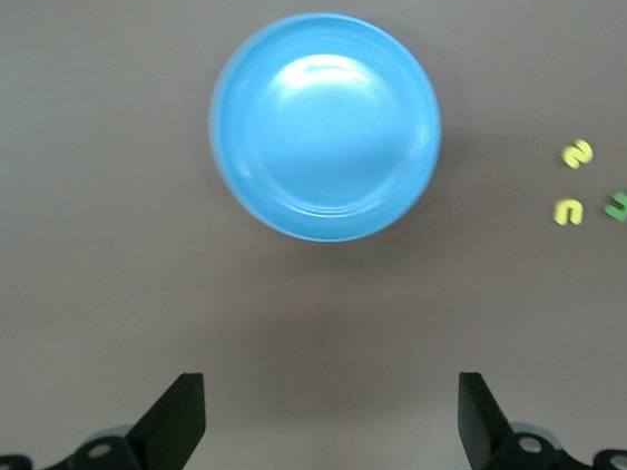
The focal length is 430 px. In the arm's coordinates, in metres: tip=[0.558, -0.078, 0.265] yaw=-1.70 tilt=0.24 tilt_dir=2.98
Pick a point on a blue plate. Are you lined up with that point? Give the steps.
Blue plate: at (325, 121)
Where the gripper would land: (350, 195)
Offset right in the image ≈ -0.021 m
Offset up in the image ≈ 0.069 m
Image right, in the arm's axes = (cos(yaw), sin(yaw)) = (cos(-1.70), sin(-1.70)) = (-0.129, -0.992)
Image up, in the arm's axes = (-sin(yaw), cos(yaw)) = (0.992, -0.129)
Move = offset right · image right + offset up · image up = -0.021 · (-0.129, -0.992) + 0.069 · (0.992, -0.129) = (0.071, 0.012) m
Goal = tip + move = (0.558, -0.078) + (0.071, 0.012) = (0.629, -0.066) m
Length of the move = √(0.071² + 0.012²) = 0.072 m
Lined up (within 0.02 m)? 0.072 ≥ 0.02, so no
